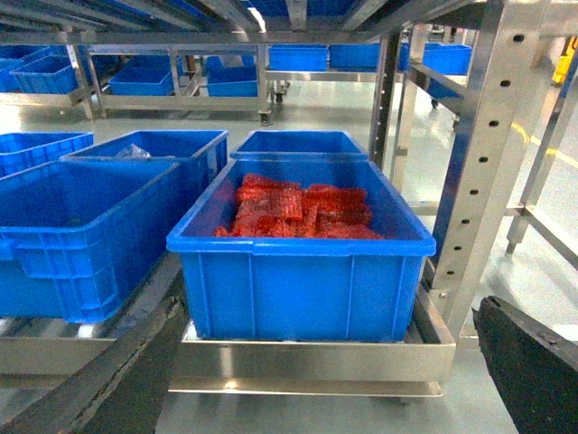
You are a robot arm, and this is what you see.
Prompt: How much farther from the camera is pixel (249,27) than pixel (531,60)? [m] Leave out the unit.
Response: 0.630

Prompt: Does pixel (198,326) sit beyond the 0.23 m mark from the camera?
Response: yes

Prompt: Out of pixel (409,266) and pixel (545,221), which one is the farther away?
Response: pixel (545,221)

